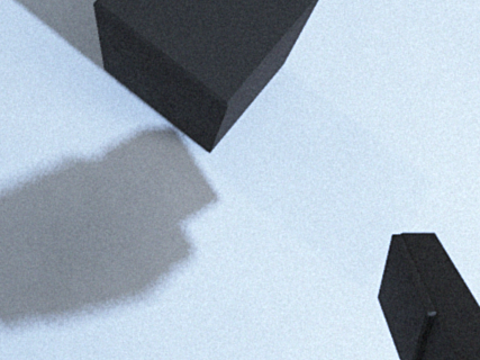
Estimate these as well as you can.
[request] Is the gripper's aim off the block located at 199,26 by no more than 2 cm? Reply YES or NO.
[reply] NO
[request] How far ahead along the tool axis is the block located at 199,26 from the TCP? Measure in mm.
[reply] 54
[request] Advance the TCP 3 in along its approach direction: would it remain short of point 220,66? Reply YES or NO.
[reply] NO
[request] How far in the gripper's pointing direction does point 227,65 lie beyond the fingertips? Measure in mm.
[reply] 45
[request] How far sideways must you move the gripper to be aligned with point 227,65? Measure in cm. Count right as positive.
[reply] 1.3
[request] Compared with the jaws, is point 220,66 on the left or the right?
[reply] right
